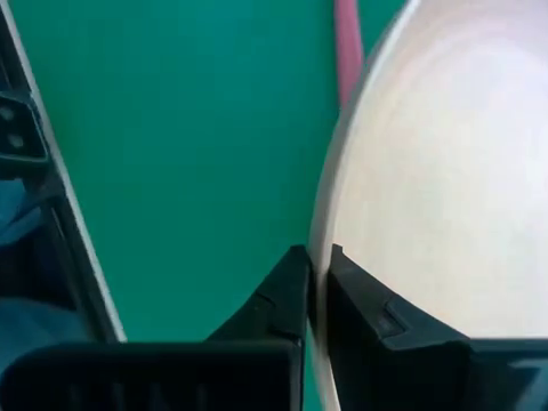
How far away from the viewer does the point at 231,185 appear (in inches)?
9.79

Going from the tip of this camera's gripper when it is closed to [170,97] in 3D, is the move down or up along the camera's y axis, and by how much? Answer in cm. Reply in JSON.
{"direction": "up", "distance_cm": 9.1}

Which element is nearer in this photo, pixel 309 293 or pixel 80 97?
pixel 309 293

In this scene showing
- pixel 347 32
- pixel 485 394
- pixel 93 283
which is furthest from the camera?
pixel 93 283

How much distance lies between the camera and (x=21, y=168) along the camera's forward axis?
24.1 cm

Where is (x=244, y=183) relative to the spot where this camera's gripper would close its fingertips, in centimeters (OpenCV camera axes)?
(-3.3, -3.3, 13.9)

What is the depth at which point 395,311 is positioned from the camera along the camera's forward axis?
67mm

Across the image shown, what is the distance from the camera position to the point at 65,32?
25.8 centimetres

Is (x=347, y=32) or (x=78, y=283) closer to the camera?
(x=347, y=32)

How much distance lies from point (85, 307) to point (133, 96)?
0.157 metres

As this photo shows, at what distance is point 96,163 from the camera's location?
0.842 feet

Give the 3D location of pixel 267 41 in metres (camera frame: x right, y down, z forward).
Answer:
(-0.004, -0.108, 0.246)

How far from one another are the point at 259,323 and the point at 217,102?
208mm

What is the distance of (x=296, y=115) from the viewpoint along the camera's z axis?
244 millimetres

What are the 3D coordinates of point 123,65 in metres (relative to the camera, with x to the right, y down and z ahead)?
(-0.102, -0.095, 0.255)

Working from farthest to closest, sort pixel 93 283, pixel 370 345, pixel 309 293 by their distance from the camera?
pixel 93 283 → pixel 309 293 → pixel 370 345

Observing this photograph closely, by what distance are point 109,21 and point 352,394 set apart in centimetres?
27.7

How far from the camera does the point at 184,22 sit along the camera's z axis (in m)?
0.251

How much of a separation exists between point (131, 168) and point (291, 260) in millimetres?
194

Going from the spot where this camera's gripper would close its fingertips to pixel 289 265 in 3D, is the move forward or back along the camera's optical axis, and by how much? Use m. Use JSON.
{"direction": "back", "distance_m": 0.019}

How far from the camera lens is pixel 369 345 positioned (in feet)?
0.197

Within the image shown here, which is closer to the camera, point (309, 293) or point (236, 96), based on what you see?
point (309, 293)

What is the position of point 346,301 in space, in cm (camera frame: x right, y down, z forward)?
(1.4, 1.9, 7.3)

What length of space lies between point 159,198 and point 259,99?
9.4cm

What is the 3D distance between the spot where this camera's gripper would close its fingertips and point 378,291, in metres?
0.035

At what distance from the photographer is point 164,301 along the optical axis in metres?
0.253

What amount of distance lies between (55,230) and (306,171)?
18.5cm
